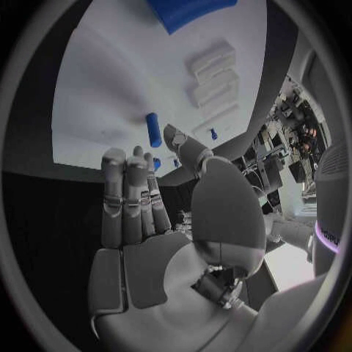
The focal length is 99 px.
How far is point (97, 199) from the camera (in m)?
0.281
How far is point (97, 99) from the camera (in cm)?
8.6
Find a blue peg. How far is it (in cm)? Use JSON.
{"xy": [153, 129], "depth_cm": 13.1}
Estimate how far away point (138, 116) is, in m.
0.134
